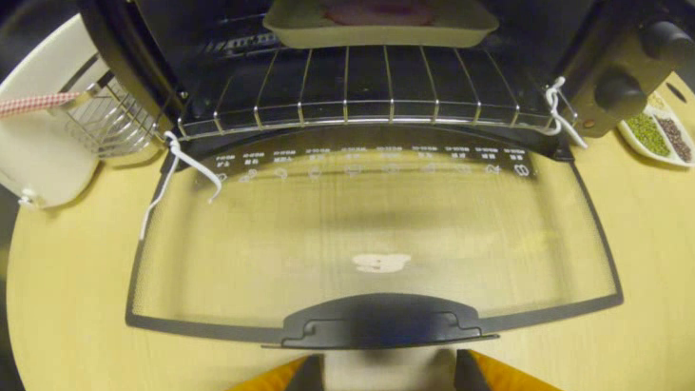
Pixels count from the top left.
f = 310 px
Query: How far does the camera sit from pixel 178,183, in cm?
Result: 21.7 centimetres.
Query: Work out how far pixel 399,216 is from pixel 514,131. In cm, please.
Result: 10.2 centimetres.
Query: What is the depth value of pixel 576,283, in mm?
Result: 151 millimetres.
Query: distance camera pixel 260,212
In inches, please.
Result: 7.7 inches.
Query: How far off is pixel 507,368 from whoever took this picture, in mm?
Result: 101 millimetres.
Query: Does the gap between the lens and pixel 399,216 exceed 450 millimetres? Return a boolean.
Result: False
